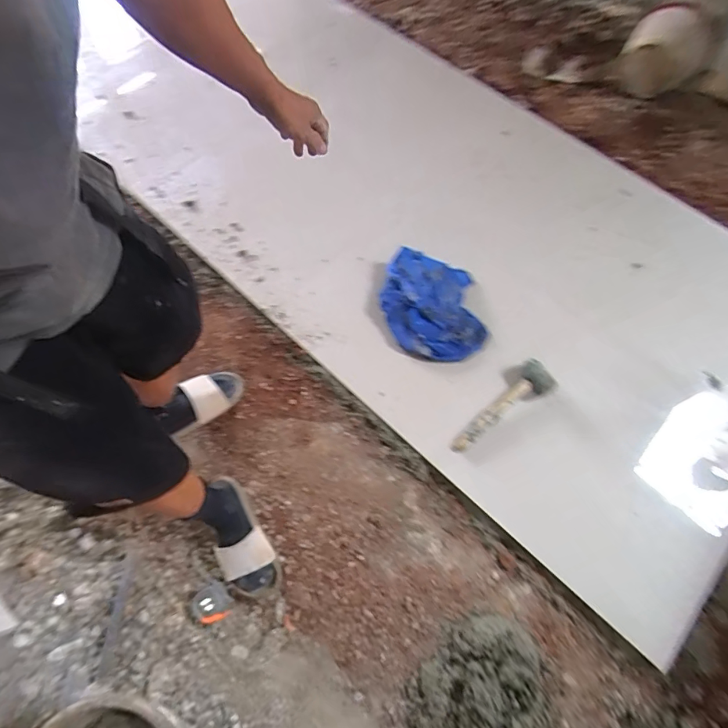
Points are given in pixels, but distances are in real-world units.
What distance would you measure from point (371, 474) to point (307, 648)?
39.0cm

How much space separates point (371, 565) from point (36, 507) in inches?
30.34

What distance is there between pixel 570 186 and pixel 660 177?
45.2cm

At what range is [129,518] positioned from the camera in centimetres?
102.4

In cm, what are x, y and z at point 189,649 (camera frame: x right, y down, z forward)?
(-36.1, 59.2, 91.6)

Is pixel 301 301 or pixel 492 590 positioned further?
pixel 301 301

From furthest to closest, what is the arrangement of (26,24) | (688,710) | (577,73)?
(577,73) → (688,710) → (26,24)

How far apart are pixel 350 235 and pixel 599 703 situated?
1.325 m

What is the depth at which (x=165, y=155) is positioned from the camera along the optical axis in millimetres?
1401

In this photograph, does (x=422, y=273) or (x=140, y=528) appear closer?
(x=140, y=528)

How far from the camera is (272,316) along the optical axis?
3.980ft

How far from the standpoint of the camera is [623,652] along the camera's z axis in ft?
3.046

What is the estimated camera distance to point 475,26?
1852 mm

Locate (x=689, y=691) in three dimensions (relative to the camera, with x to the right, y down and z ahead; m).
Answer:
(0.658, 0.660, 0.893)

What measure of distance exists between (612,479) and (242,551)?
87.8cm

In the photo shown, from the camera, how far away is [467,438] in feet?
3.533

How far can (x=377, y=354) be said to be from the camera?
117.4cm

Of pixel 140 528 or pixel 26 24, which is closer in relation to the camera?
pixel 26 24

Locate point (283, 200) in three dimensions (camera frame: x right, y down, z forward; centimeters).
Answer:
(-26.7, -54.2, 146.8)

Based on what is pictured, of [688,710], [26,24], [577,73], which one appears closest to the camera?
[26,24]

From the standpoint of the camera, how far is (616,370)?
47.59 inches

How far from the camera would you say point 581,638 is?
93.9 centimetres

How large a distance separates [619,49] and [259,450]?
6.529 feet
